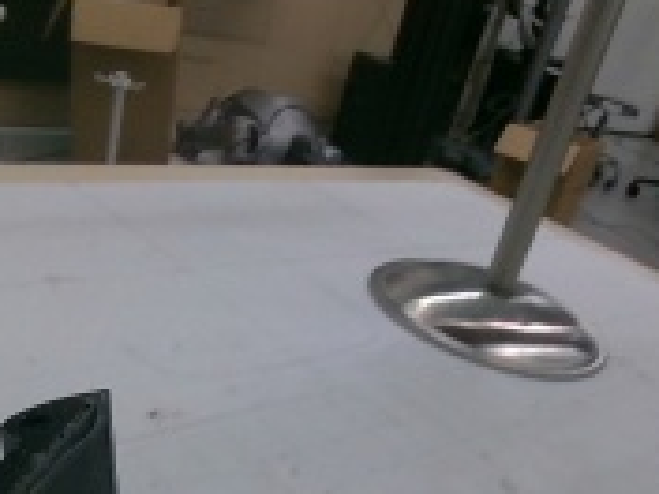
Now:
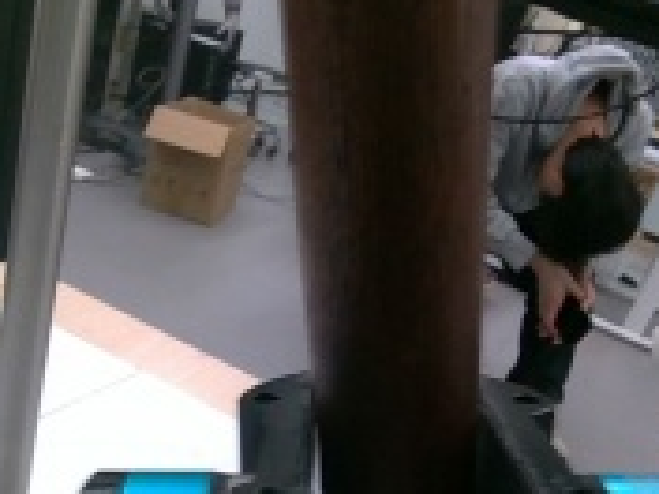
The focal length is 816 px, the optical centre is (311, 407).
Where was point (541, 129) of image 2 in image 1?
out of view
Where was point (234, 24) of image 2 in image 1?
[591, 53]
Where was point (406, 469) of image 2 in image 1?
moved
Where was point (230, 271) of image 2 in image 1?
hidden
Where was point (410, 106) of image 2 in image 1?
moved
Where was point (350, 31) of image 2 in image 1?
moved
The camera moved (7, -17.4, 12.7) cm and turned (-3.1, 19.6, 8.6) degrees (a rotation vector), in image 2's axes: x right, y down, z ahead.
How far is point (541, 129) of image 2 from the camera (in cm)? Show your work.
Same point in image 1: out of view, so can't triangulate
Depth ≈ 177.6 cm
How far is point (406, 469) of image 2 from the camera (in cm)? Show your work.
Same point in image 1: it moved, so can't triangulate
Depth ≈ 8.9 cm
